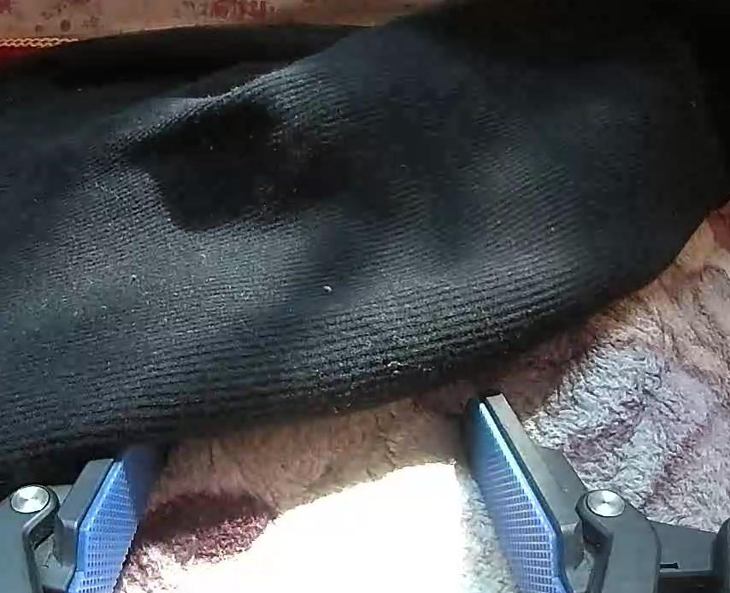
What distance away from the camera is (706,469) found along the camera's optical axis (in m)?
0.100

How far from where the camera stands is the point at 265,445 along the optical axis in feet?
0.356

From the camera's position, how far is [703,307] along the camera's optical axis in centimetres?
14.1

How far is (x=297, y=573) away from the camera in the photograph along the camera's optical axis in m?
0.091

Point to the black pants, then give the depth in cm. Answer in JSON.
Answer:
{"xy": [237, 244], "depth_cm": 12.6}

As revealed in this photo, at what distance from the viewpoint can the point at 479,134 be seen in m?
0.136

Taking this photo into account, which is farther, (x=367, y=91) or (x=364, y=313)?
(x=367, y=91)

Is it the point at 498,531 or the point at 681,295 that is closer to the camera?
the point at 498,531

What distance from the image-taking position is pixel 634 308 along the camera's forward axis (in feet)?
0.418

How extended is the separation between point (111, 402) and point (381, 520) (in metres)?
0.058

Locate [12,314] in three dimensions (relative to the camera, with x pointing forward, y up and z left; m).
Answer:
(0.108, -0.005, 0.086)

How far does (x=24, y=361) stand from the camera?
0.096 metres

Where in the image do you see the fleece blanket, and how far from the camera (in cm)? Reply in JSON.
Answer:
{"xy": [707, 355], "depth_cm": 12.5}

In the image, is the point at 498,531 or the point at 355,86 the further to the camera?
the point at 355,86

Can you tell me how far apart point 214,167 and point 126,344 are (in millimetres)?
59

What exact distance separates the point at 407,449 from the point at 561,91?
109 mm

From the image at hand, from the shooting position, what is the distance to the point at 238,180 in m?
0.134

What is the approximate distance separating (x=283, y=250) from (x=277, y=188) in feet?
0.066

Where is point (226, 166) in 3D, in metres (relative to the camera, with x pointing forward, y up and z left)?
(0.135, 0.035, 0.037)
